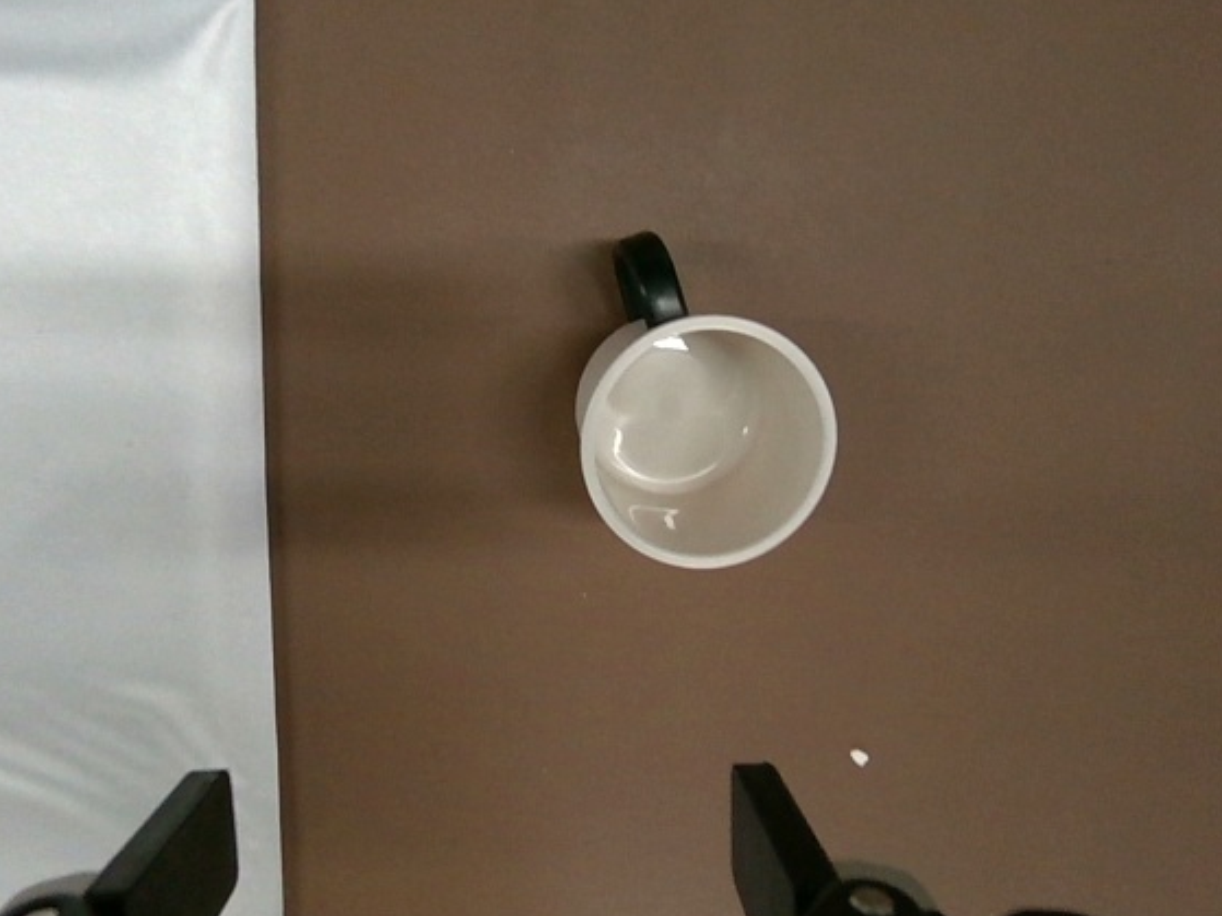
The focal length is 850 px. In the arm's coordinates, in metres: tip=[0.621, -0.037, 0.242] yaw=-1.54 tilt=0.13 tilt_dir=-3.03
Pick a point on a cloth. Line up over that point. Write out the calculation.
Cloth: at (57, 637)
Going straight down, the gripper lands at: (506, 471)
Gap right in the picture ≈ -0.225 m
Gap up in the picture ≈ -0.081 m
Picture right, in the arm's axes = (cos(yaw), sin(yaw)) = (cos(-1.54), sin(-1.54)) = (0.031, -1.000)
Picture up, in the arm's axes = (-sin(yaw), cos(yaw)) = (1.000, 0.031)
Move = gap right · picture right + gap up · picture up = -0.225 · (0.031, -1.000) + (-0.081) · (1.000, 0.031) = (-0.088, 0.222) m
New position = tip + move = (0.621, -0.037) + (-0.088, 0.222) = (0.533, 0.185) m
Length of the move = √((-0.088)² + 0.222²) = 0.239 m
Lined up to begin with (within 0.02 m)? 0.239 ≥ 0.02, so no
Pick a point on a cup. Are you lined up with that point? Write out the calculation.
Cup: at (702, 412)
Going straight down, the gripper lands at: (506, 471)
Gap right in the picture ≈ 0.091 m
Gap up in the picture ≈ 0.029 m
Picture right, in the arm's axes = (cos(yaw), sin(yaw)) = (cos(-1.54), sin(-1.54)) = (0.031, -1.000)
Picture up, in the arm's axes = (-sin(yaw), cos(yaw)) = (1.000, 0.031)
Move = gap right · picture right + gap up · picture up = 0.091 · (0.031, -1.000) + 0.029 · (1.000, 0.031) = (0.032, -0.090) m
New position = tip + move = (0.621, -0.037) + (0.032, -0.090) = (0.653, -0.127) m
Length of the move = √(0.032² + (-0.090)²) = 0.096 m
Lined up (within 0.02 m)? 0.096 ≥ 0.02, so no
